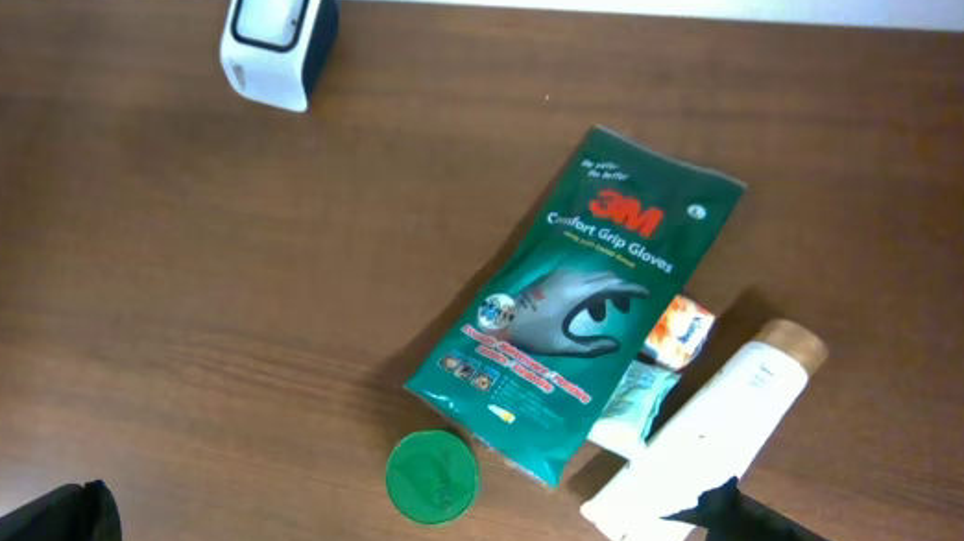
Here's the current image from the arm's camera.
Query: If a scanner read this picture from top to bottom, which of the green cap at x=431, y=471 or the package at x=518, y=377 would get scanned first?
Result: the package
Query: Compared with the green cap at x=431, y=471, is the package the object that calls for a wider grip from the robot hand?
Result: yes
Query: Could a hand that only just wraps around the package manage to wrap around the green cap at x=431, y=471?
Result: yes
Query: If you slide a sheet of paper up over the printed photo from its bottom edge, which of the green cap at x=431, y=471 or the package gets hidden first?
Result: the green cap
